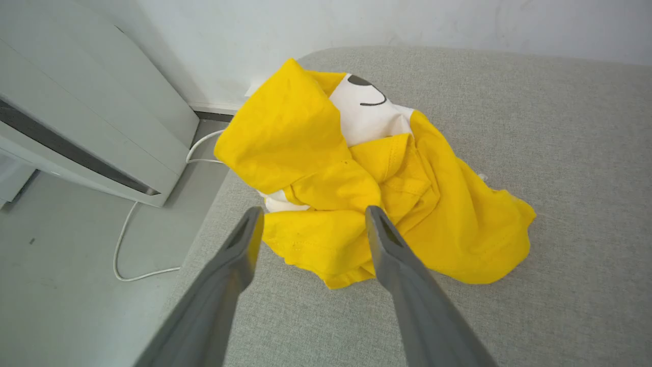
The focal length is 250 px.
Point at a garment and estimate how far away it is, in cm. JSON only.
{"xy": [285, 127], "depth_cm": 17.0}
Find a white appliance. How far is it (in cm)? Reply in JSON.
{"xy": [77, 117], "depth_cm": 49.8}
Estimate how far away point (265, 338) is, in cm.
19.5
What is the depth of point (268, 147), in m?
0.17
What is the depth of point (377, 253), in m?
0.09
